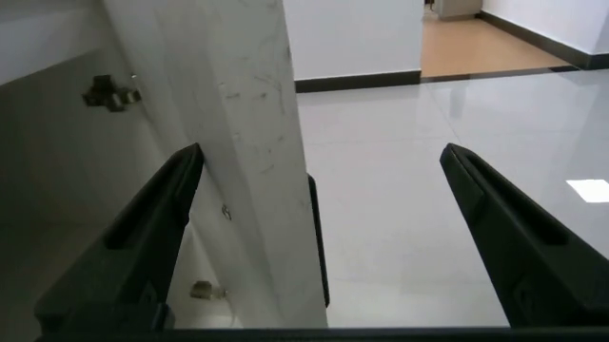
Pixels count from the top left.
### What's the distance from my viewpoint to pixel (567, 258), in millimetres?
About 72 millimeters from the camera.

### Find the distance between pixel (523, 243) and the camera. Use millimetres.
79 millimeters, roughly.

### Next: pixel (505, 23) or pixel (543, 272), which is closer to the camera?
Pixel (543, 272).

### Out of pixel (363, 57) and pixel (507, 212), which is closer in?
Pretty sure it's pixel (507, 212).

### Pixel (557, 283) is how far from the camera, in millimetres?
Looks like 68 millimeters.

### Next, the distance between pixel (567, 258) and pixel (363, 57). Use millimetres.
Just about 1706 millimeters.

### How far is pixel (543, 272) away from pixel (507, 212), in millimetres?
Around 20 millimeters, point to point.

